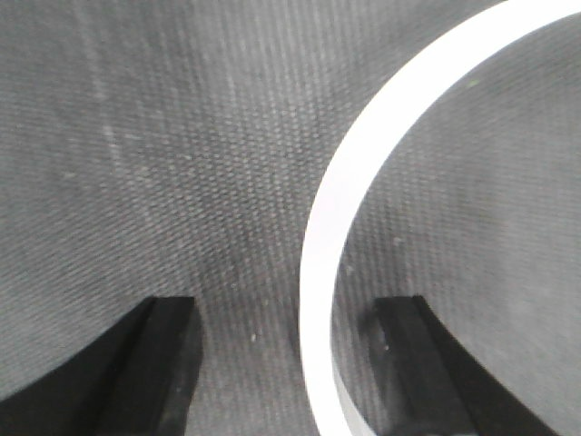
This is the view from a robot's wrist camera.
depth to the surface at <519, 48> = 11 cm
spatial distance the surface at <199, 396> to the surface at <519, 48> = 12 cm
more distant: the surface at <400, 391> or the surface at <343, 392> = The surface at <343, 392>
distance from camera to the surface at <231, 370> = 13 cm
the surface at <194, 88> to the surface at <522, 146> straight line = 8 cm
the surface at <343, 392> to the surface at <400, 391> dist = 4 cm
